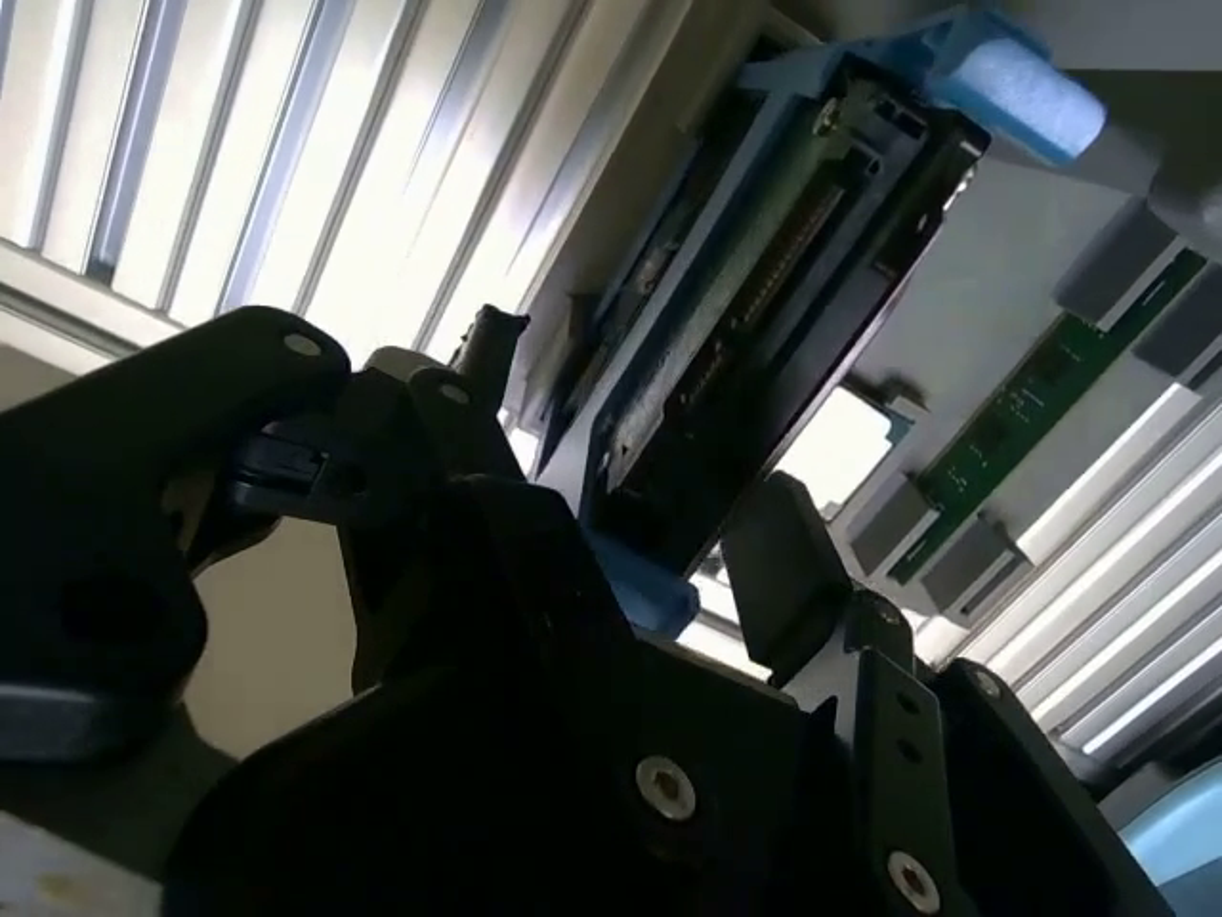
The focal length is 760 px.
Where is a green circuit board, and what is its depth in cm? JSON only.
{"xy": [1058, 371], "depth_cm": 24.0}
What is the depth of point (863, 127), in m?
0.084
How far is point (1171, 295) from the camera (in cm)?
21.8
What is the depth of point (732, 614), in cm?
31.9
